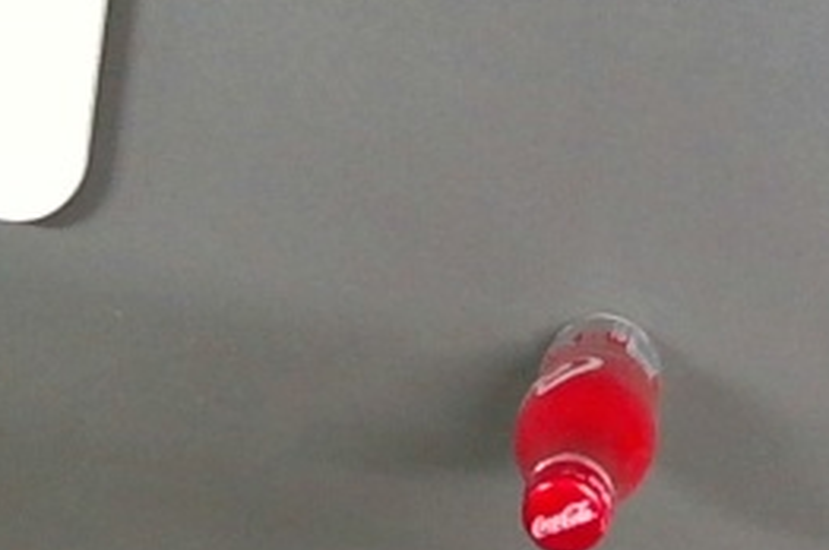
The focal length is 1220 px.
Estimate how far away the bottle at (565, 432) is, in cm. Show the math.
Actual span ≈ 5.2 cm
Edge pixels: (516, 426), (654, 443)
Apparent span = sqrt((654 - 516)^2 + (443 - 426)^2) = 139 px
Distance = focal length * actual span / apparent span = 1220 * 5.2 / 139 = 45.6 cm
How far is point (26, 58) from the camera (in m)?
0.529
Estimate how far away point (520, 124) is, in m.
0.525
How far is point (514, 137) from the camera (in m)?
0.527
